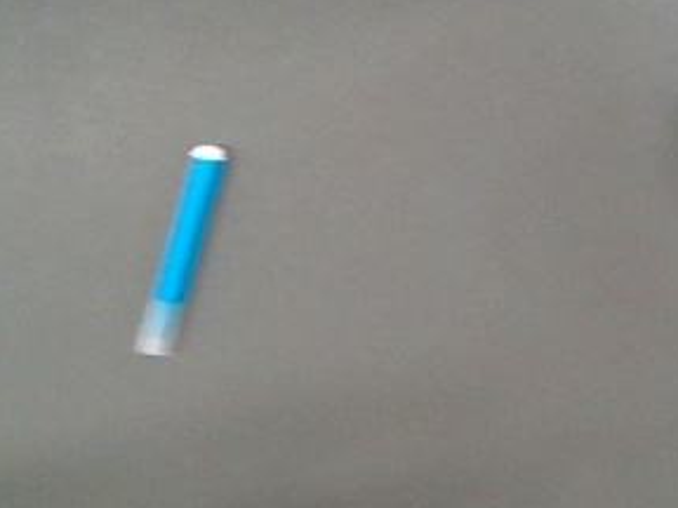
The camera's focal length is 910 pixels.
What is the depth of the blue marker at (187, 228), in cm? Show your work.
Real span: about 13.6 cm
Edges: (152, 354), (211, 146)
Span in the image = sqrt((211 - 152)^2 + (354 - 146)^2) = 216 px
Depth = focal length * real span / span in the image = 910 * 13.6 / 216 = 57.3 cm
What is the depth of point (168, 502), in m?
0.582
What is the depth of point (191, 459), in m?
0.576
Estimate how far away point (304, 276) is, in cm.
55.0
